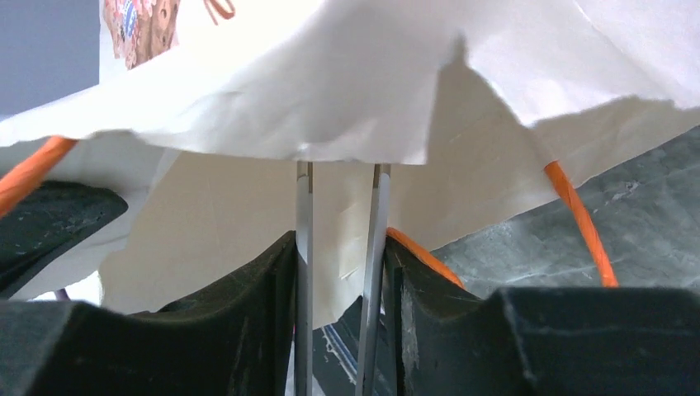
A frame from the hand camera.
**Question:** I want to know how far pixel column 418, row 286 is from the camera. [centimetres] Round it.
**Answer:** The range from the camera to pixel column 418, row 286 is 9cm.

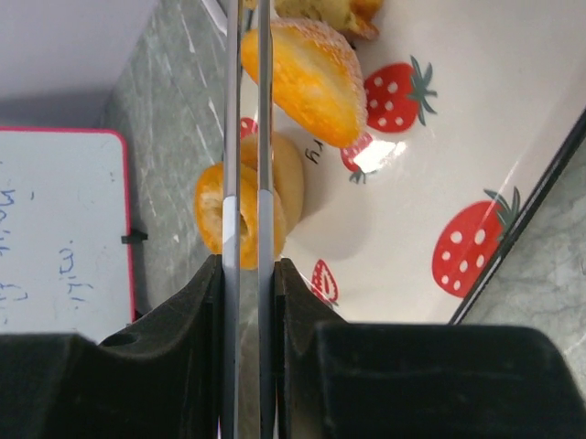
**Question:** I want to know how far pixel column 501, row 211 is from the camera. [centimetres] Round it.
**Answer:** The range from the camera to pixel column 501, row 211 is 23cm.

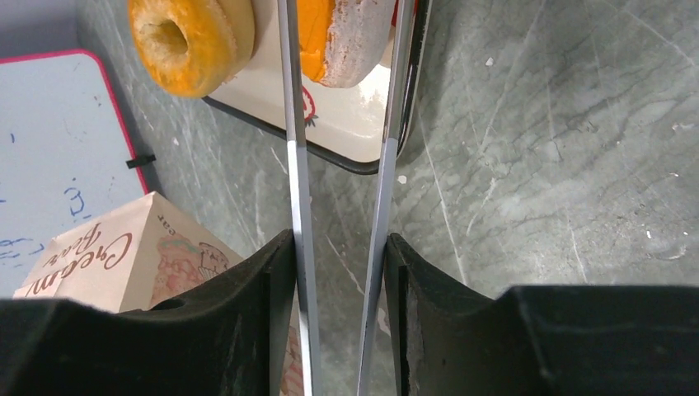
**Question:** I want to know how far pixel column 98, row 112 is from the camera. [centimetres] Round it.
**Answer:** The range from the camera to pixel column 98, row 112 is 52cm.

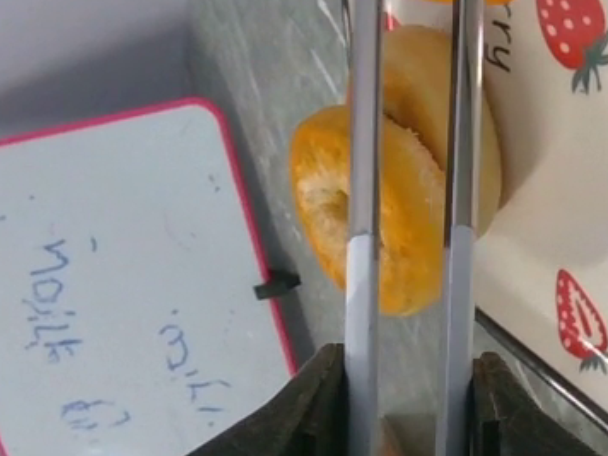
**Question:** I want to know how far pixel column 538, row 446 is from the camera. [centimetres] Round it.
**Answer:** The range from the camera to pixel column 538, row 446 is 9cm.

